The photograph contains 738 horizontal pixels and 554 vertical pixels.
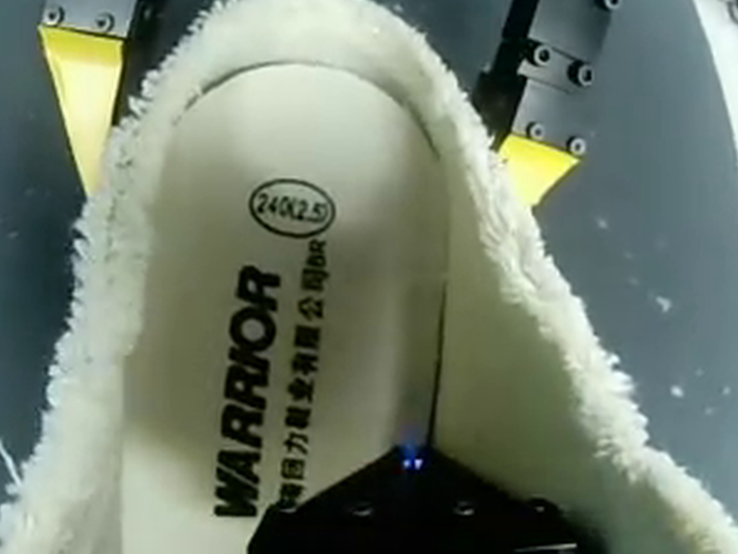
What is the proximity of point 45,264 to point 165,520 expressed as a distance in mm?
68

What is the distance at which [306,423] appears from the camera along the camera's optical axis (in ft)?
0.34

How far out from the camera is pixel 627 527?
0.192ft

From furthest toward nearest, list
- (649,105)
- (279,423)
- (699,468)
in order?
(649,105), (699,468), (279,423)

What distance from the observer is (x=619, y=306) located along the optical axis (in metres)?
0.16

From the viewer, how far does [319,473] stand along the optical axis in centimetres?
10.2

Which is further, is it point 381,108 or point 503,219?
point 381,108

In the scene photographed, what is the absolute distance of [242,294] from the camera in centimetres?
10.3

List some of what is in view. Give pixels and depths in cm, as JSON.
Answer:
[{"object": "fleece collar", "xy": [570, 408], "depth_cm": 7.5}, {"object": "cream insole", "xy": [324, 284], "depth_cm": 10.6}]

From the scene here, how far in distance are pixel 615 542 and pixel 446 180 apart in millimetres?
78

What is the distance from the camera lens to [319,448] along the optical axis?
0.337 feet

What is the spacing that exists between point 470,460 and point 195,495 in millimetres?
55

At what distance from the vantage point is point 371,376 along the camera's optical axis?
0.11 meters

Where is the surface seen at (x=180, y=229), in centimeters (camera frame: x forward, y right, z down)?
(9.9, -3.7, -0.9)

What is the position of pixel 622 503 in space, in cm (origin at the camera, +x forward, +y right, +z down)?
(6.0, 3.4, 3.1)

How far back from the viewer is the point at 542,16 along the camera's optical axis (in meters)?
0.10

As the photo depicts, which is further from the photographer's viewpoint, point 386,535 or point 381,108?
point 381,108

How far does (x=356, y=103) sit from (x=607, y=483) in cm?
9.0
